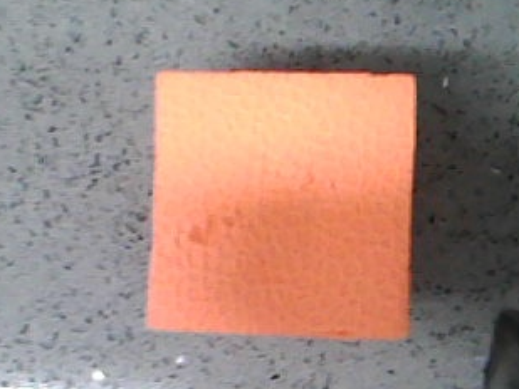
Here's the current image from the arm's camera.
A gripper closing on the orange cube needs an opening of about 58 mm.
